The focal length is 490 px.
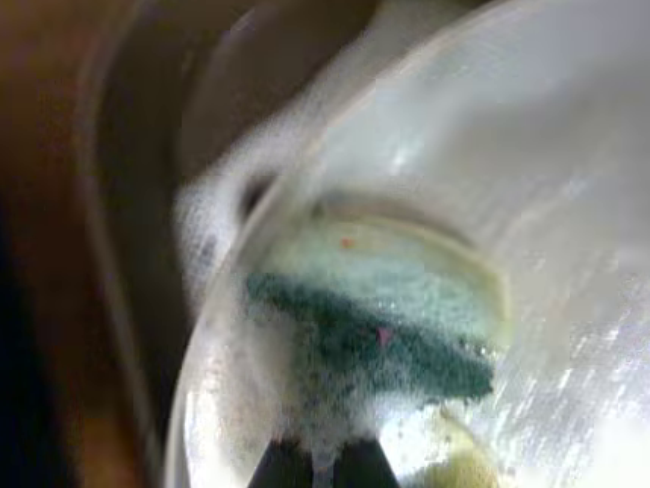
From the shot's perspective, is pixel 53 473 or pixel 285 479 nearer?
pixel 285 479

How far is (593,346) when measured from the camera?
10.1 centimetres

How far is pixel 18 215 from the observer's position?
10.5 centimetres

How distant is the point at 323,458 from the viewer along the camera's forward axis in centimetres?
8.9

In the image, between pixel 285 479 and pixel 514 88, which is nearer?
pixel 285 479

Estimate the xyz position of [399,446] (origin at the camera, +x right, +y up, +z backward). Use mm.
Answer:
(15, -40, -95)

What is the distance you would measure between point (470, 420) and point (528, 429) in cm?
1.3

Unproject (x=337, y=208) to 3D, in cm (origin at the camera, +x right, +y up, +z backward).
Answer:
(0.3, 0.7, -10.0)

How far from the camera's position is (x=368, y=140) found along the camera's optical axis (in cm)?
9.9

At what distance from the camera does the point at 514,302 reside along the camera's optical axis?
0.100 metres

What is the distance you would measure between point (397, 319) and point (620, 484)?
0.205ft

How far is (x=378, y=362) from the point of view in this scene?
0.302 ft

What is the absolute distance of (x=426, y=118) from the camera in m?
0.098

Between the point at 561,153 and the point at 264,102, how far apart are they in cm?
6.0

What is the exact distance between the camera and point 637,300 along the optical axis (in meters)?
0.100

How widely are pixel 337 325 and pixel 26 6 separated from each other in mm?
91

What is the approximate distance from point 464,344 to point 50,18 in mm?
108

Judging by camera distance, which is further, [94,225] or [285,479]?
[94,225]

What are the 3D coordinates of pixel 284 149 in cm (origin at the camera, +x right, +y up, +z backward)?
(-0.8, 1.9, -10.0)

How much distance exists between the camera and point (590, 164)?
96 mm

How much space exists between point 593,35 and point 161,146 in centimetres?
8.7
